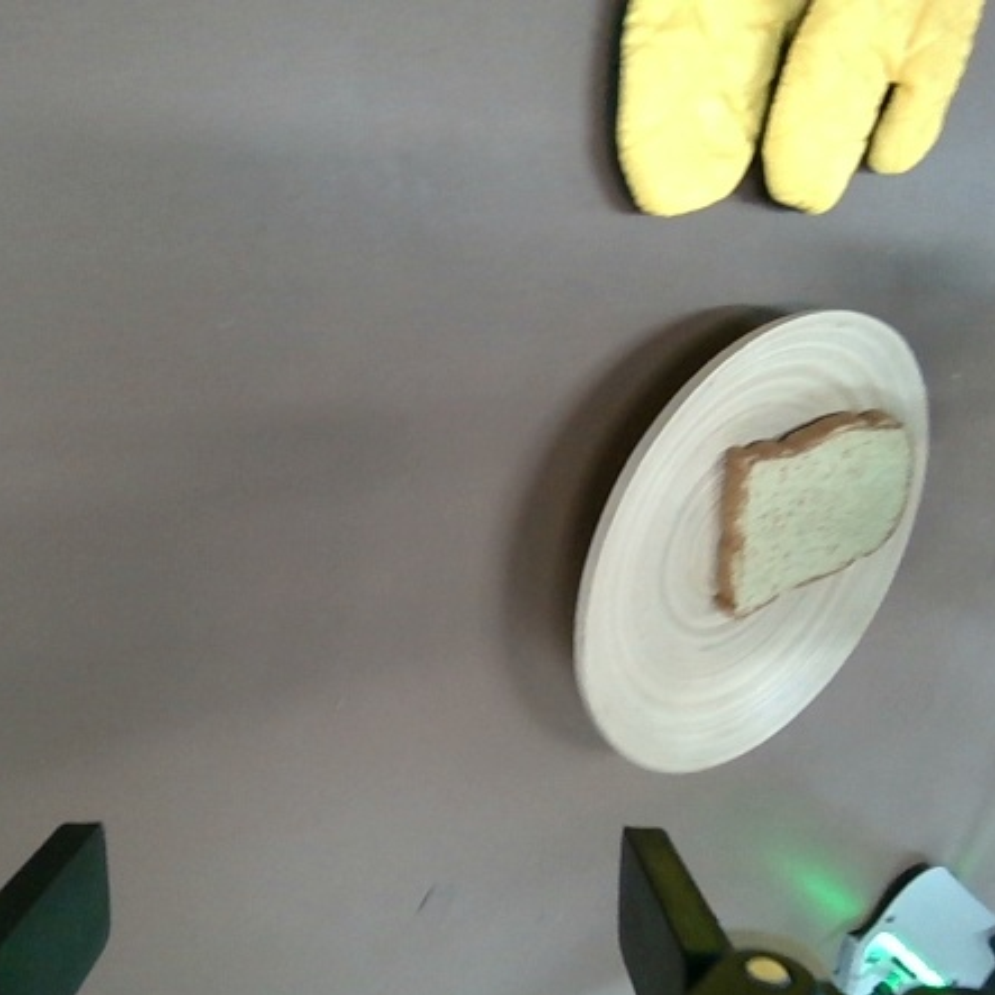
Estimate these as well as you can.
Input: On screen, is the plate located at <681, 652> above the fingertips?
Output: Yes.
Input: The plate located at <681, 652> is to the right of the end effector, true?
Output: Yes
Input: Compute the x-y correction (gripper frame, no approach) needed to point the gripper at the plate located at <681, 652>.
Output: It's 18 cm to the right and 4 cm down in the gripper's frame.
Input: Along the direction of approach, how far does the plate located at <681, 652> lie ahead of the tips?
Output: 39 cm from the fingertips.
